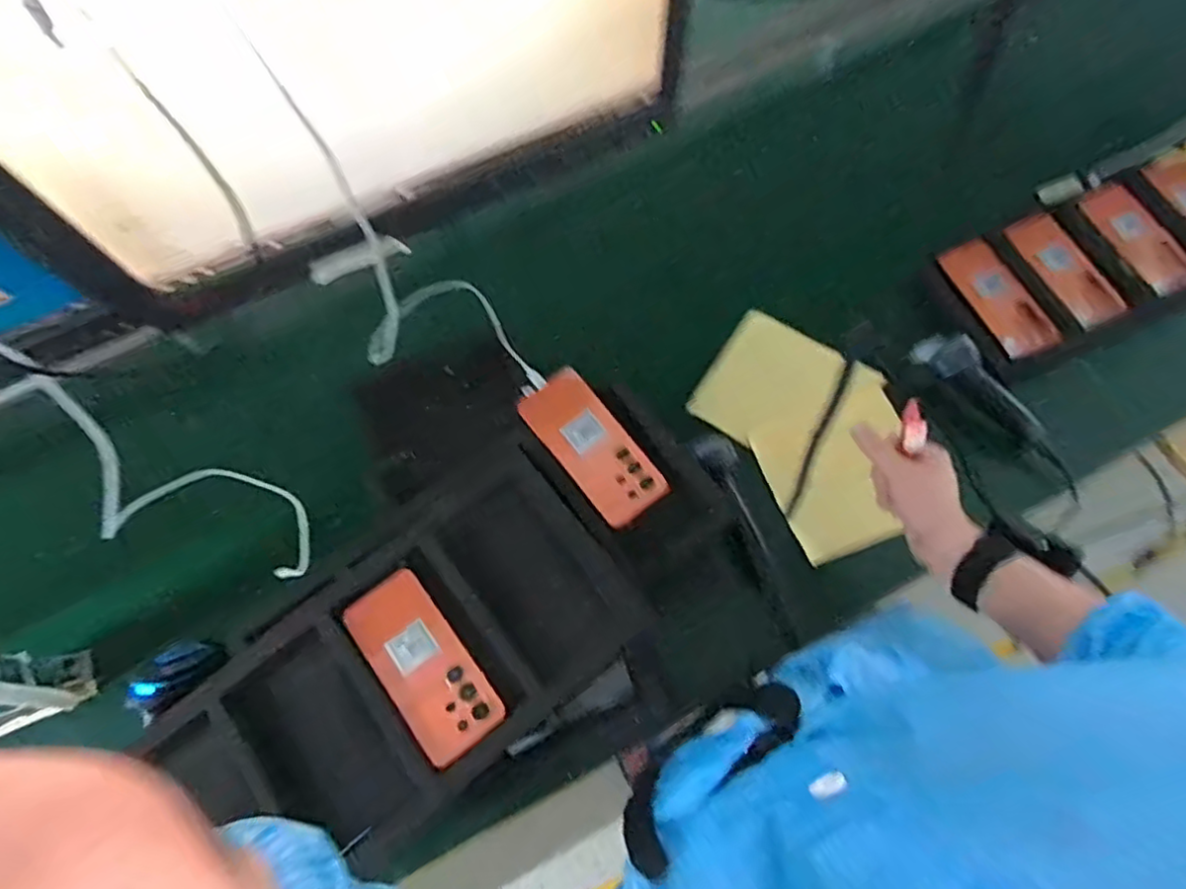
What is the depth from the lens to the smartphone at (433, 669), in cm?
60.6
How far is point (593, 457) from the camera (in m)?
0.70
